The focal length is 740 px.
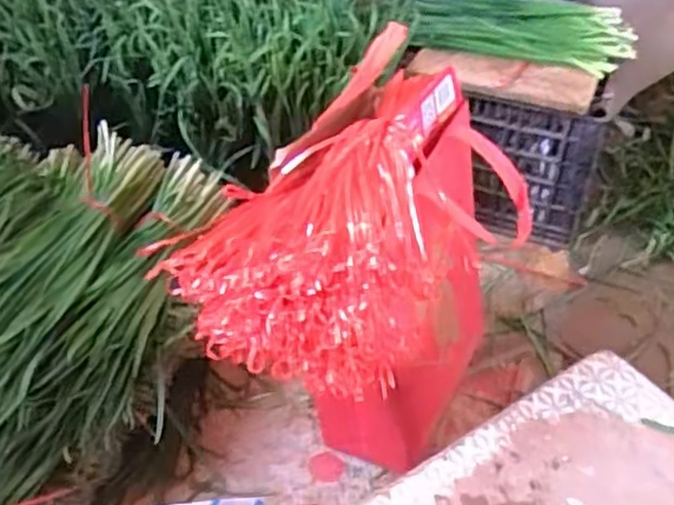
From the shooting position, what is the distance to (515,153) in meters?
1.174

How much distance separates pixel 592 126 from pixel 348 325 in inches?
25.25

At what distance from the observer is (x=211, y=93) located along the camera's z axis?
3.173ft

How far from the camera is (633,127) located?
4.670ft

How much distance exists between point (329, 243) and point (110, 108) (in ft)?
1.987

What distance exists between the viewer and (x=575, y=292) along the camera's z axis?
45.88 inches

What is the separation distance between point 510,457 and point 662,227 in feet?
2.352

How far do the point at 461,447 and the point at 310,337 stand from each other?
18.2cm

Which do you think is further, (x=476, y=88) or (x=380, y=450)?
(x=476, y=88)

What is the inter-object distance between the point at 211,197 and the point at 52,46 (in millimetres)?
337

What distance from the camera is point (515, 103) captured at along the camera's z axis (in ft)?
3.655

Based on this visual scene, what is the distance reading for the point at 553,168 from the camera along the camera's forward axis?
1172mm

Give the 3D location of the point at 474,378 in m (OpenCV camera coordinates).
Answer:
(0.195, 0.177, 1.055)

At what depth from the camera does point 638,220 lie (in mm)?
1272

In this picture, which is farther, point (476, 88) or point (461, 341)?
point (476, 88)

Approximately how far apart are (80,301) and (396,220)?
418 millimetres

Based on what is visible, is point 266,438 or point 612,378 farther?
point 266,438

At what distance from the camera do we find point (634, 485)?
66.7 centimetres

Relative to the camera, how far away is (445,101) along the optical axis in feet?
2.740

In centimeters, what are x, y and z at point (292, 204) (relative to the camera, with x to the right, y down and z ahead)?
(-4.1, -4.7, 70.3)

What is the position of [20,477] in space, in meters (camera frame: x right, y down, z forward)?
(-0.339, 0.240, 0.816)

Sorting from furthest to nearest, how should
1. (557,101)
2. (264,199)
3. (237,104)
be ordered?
(557,101) → (237,104) → (264,199)

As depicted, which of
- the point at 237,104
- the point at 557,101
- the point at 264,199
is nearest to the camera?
the point at 264,199
